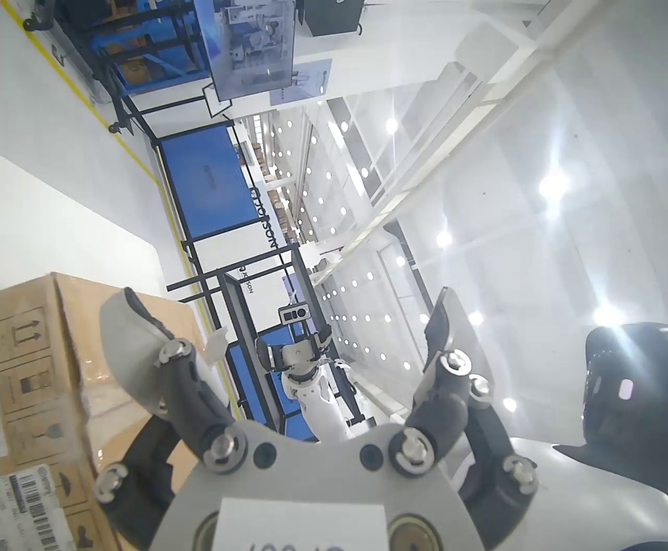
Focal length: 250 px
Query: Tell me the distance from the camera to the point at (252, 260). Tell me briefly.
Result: Roughly 1.05 m from the viewpoint.
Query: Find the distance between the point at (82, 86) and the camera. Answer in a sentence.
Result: It's roughly 1.78 m from the lens.
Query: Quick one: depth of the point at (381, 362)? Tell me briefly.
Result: 7.33 m.
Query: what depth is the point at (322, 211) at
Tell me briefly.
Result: 6.47 m.
